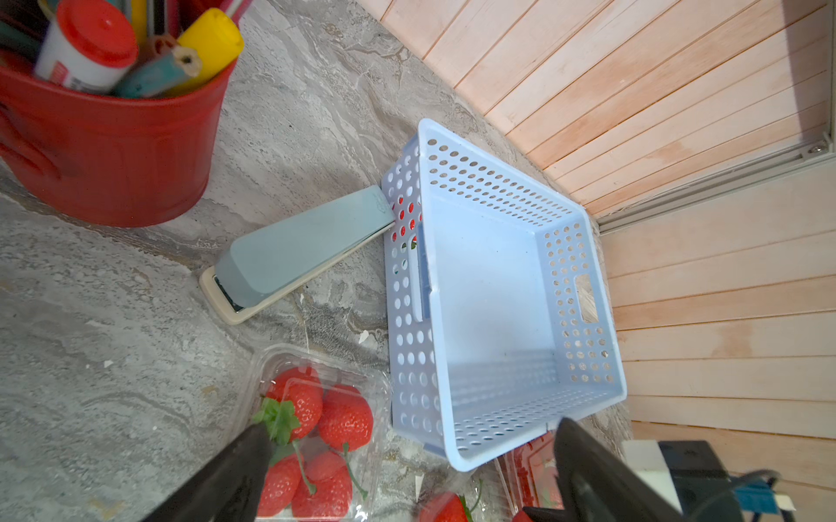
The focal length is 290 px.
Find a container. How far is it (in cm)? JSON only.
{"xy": [503, 349], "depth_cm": 37.1}
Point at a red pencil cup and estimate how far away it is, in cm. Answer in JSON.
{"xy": [111, 158], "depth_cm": 11.9}
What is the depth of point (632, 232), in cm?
72.9
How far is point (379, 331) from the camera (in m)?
0.268
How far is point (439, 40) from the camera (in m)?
0.419
